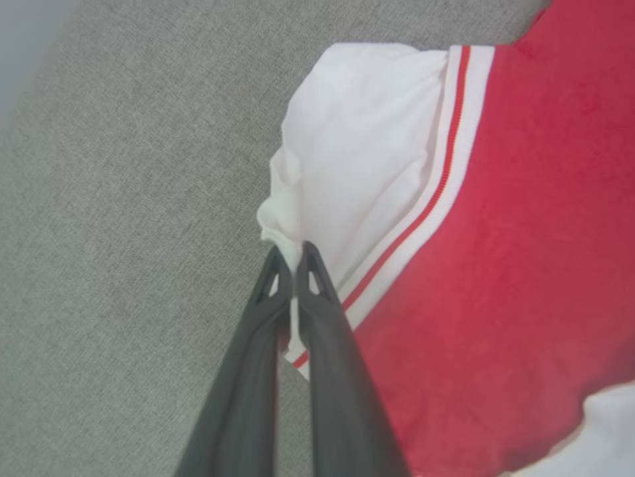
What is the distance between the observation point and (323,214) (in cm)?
14.8

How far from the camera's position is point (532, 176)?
148 mm

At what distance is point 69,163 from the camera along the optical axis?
0.573 ft

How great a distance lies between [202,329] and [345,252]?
0.084 meters

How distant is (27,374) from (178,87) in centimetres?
18.4

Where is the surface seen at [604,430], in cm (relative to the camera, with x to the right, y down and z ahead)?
(13.3, 8.9, 14.8)

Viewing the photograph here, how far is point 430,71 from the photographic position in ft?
0.485

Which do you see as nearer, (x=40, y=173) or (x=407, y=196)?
(x=407, y=196)

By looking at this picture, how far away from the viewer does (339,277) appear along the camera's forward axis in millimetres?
150

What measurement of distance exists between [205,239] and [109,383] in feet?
0.316

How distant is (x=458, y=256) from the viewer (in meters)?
0.152

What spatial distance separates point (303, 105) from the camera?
150 millimetres

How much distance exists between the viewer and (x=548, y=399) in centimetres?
15.1

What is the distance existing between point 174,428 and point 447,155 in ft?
0.637

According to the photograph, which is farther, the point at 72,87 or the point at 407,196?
the point at 72,87

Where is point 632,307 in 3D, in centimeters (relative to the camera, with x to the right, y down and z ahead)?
(14.5, 3.2, 14.8)

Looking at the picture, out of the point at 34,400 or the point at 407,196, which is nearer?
the point at 407,196

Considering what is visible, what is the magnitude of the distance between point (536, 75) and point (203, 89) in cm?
16.2

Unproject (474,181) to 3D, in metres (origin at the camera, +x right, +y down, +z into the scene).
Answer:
(0.072, -0.026, 0.149)

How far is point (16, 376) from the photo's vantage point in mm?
179

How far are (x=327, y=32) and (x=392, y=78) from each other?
0.043m
